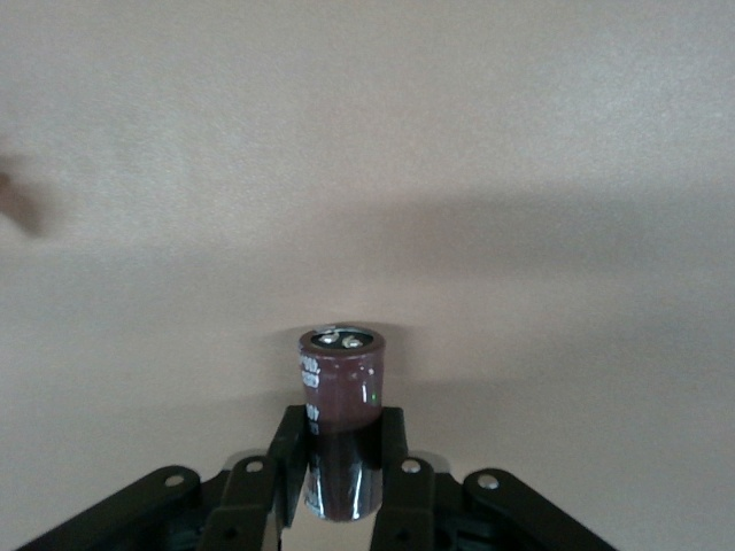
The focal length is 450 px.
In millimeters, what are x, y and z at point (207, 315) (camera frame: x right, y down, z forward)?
(-64, 14, 175)

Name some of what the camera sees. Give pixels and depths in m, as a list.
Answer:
- dark maroon capacitor (341, 383): 0.140 m

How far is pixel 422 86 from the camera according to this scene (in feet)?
0.513

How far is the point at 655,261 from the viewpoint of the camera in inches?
6.55

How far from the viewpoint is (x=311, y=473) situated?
0.496 feet

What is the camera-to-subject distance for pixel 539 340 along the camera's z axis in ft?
0.568

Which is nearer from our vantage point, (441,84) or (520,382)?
(441,84)

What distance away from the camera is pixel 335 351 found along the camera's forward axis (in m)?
0.142

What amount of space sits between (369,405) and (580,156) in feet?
0.379

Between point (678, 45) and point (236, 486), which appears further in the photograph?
point (678, 45)

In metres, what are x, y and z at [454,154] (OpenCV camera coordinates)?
(0.030, -0.046, 0.161)

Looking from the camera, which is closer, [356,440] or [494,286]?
[356,440]

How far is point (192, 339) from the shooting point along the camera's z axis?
0.177m

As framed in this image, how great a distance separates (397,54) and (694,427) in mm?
186

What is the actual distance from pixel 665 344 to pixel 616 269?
0.037 metres

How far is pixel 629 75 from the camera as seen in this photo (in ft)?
0.507

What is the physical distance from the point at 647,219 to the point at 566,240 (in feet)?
0.099

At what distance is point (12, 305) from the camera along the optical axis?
17.6cm
